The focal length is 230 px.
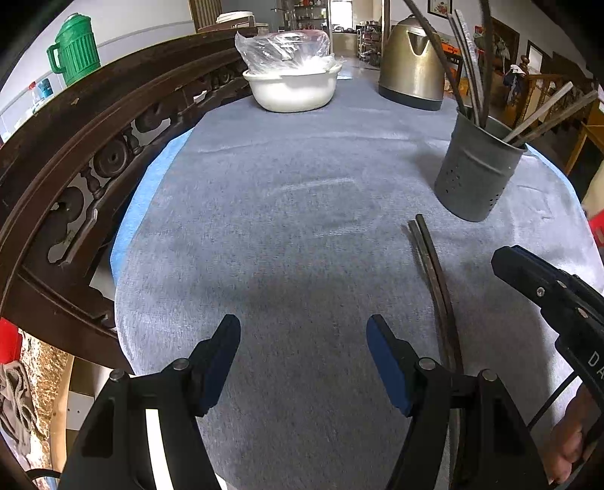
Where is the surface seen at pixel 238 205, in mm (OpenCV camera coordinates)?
(-64, -54, 226)

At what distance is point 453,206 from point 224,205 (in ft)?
0.79

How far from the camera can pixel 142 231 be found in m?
0.22

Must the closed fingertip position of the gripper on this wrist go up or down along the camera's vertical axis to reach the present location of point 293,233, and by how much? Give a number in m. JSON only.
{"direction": "up", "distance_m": 0.057}

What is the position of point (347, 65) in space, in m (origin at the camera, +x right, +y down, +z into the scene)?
(0.757, -3.230, 2.803)

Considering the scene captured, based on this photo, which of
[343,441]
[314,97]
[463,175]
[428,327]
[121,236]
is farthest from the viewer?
[314,97]

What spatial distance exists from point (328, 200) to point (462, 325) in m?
0.17

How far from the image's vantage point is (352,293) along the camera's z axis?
0.17 meters

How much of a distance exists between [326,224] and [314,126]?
0.21m

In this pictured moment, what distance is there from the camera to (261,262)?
0.610 ft

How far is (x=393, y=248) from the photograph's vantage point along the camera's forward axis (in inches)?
7.32

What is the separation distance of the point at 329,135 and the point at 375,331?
28.4 cm

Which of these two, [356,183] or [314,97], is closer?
[356,183]

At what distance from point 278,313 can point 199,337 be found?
0.204 feet

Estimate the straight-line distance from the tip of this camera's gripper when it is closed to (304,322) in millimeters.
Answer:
28

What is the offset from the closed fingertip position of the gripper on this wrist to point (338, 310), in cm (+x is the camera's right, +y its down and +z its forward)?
(2.6, 0.2, 3.0)

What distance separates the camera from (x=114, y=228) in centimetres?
26.4

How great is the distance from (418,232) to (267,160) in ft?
0.63

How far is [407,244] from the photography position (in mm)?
187

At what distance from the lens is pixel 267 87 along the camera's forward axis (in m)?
0.31

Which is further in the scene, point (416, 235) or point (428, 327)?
point (416, 235)

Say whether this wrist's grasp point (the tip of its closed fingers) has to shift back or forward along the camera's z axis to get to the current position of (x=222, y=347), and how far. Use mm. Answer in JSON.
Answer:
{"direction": "back", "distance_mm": 40}

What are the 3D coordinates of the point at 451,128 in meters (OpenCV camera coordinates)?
(0.289, -0.252, 0.327)

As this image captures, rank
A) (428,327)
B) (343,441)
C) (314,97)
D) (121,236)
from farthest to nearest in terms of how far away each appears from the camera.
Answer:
(314,97) → (121,236) → (428,327) → (343,441)

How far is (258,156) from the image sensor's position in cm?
27.5

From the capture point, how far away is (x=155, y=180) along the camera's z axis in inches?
10.59

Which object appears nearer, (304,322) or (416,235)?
(304,322)
